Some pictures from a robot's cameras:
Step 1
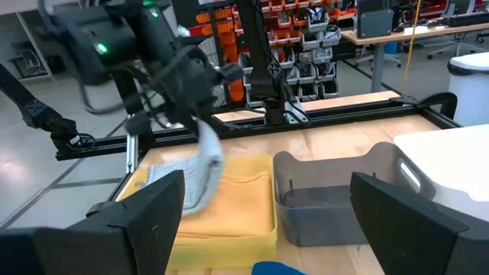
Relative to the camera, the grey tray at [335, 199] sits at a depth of 41.4 cm.
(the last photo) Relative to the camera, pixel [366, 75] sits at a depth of 337.9 cm.
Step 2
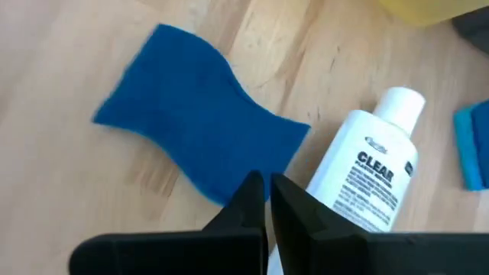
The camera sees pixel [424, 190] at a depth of 19.1 cm.
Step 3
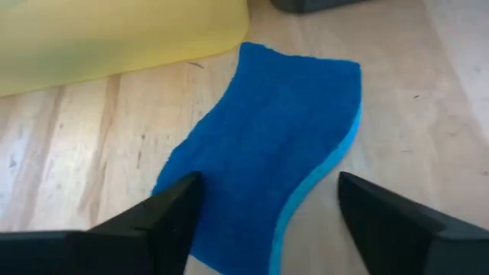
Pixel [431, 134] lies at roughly 9.4 cm from the camera.
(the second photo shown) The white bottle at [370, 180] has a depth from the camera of 13.6 cm.
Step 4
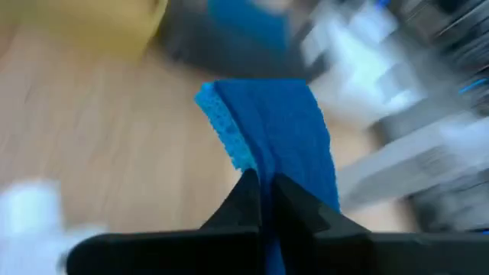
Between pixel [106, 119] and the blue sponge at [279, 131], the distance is 15.2 cm.
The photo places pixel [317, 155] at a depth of 11.6 cm.
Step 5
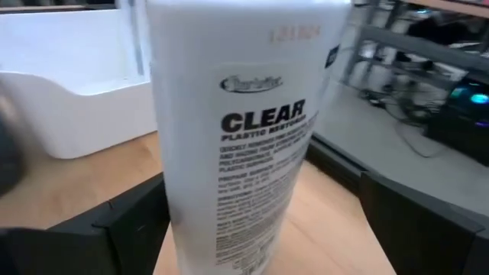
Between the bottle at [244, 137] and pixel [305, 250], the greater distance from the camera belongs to pixel [305, 250].
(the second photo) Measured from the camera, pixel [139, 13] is 14.5 cm away.
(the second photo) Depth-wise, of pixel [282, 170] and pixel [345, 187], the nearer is pixel [345, 187].
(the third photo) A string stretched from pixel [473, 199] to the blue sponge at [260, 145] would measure 7.7 cm.
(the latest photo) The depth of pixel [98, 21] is 26.3 cm.
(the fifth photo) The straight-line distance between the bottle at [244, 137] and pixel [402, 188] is 6.2 cm.
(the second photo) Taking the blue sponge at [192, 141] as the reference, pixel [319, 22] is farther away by 3.0 cm.
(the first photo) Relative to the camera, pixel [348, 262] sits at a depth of 31.6 cm.
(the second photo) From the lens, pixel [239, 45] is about 15.9 cm away.
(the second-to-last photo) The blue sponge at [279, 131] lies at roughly 11.0 cm from the camera.
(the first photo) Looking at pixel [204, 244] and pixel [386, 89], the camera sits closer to pixel [204, 244].
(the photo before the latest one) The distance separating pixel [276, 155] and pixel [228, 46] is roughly 18.3 cm.
